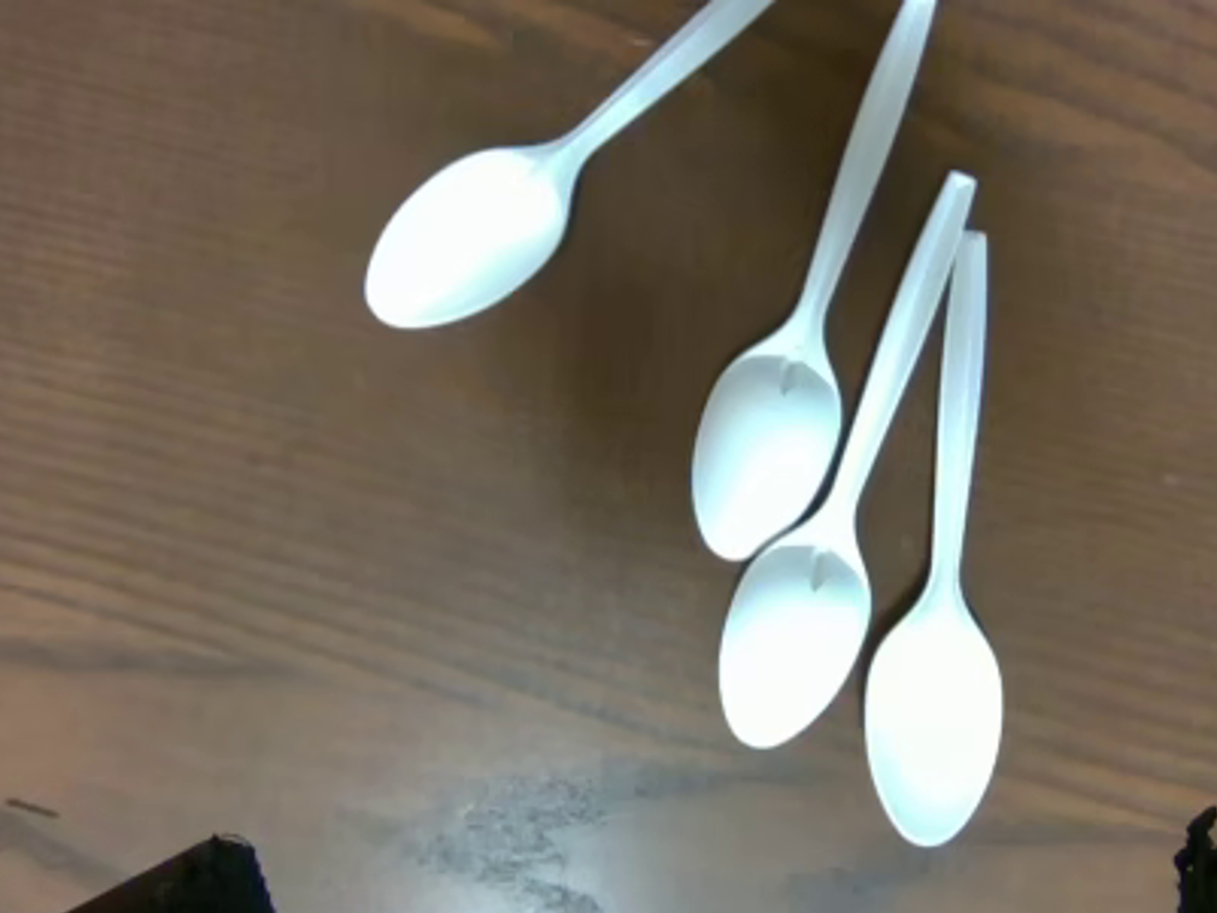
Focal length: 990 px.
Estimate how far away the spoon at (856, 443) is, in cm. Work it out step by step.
Physical size ~ 16.7 cm
Edges: (755, 747), (943, 183)
Size in the image = sqrt((943 - 755)**2 + (747 - 183)**2) = 595 px
Distance = focal length * physical size / size in the image = 990 * 16.7 / 595 = 27.8 cm
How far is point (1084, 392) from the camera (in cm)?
28.1
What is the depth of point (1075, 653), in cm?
27.9
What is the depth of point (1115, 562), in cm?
28.0
